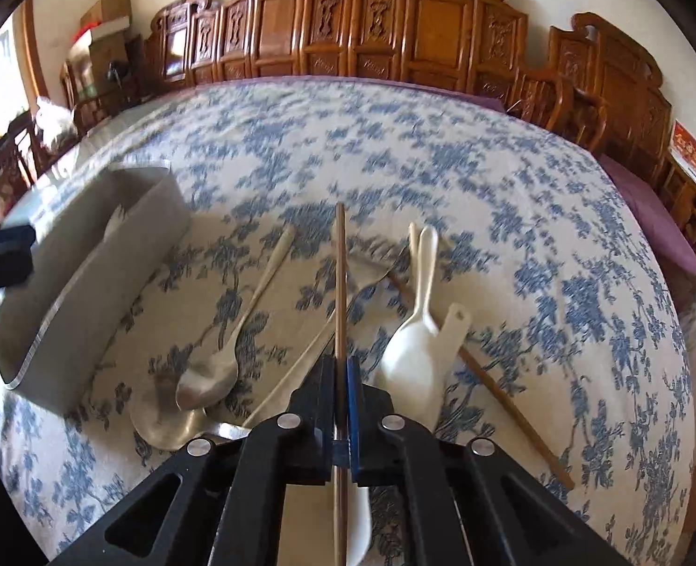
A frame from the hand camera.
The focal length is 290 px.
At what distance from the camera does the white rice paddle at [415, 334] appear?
~133 mm
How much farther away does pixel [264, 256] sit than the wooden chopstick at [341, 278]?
~47 mm
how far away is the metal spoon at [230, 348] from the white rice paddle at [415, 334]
~100 mm
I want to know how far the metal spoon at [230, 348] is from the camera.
~149 mm
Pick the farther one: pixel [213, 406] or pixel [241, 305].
pixel [241, 305]
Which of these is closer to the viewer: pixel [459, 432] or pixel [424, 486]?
pixel [424, 486]
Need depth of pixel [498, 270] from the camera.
~188 mm
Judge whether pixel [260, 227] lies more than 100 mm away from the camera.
yes
